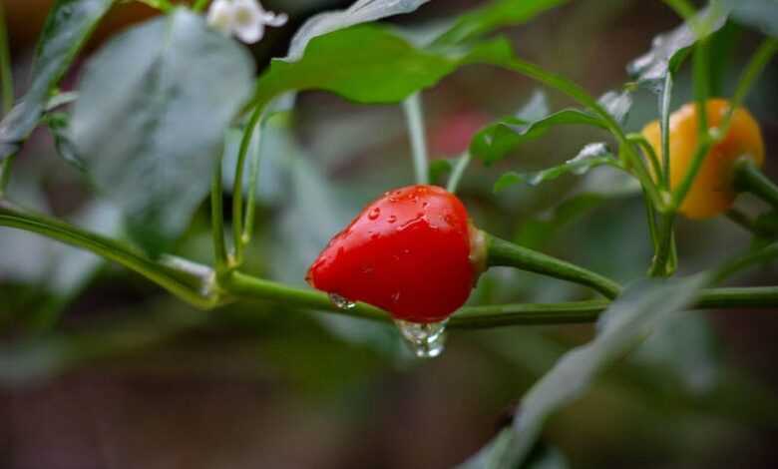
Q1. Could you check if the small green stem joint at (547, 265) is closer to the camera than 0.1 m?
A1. no

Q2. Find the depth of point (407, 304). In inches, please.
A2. About 8.8 in.

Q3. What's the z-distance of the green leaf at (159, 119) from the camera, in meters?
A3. 0.204 m, roughly.

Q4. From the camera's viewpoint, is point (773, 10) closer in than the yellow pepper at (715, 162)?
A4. yes

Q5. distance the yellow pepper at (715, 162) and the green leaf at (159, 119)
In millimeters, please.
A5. About 96 mm, straight-line.

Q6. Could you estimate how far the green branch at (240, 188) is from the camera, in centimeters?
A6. 24.2 cm from the camera.

